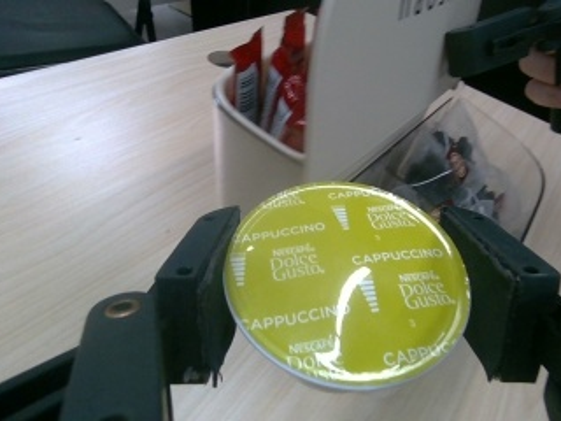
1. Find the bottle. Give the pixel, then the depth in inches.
This photo doesn't show any bottle.
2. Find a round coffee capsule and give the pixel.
<347, 283>
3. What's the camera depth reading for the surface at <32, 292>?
Looks like 9.9 inches.
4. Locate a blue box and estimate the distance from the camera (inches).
This photo doesn't show any blue box.
